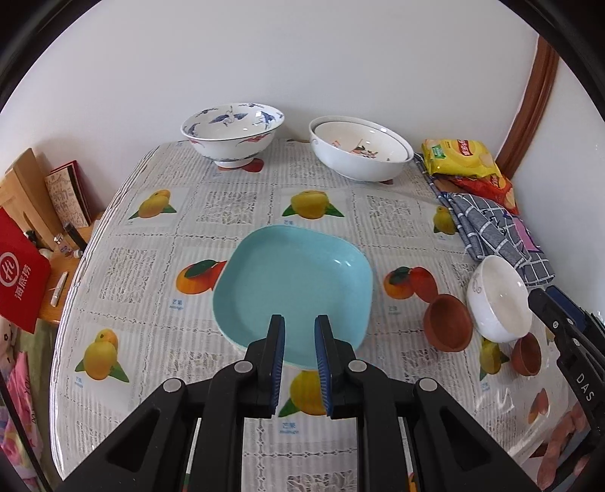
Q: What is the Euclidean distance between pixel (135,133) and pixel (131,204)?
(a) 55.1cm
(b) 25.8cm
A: (b)
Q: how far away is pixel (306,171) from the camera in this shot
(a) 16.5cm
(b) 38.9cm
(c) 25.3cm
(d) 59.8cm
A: (b)
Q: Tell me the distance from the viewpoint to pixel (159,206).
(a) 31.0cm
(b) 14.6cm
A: (a)
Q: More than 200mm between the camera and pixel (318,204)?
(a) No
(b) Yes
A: (b)
